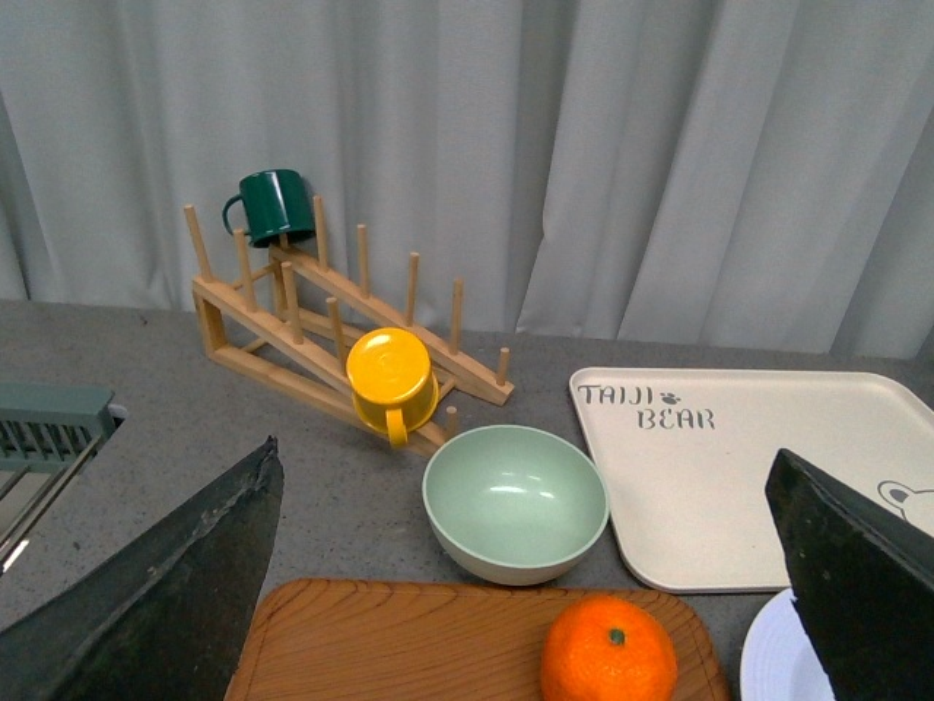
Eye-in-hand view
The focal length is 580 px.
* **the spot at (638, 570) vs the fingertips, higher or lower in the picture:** lower
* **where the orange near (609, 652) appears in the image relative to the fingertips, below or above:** below
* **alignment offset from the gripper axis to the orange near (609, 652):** right: 65 millimetres, then down: 217 millimetres
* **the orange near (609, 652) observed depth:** 303 millimetres
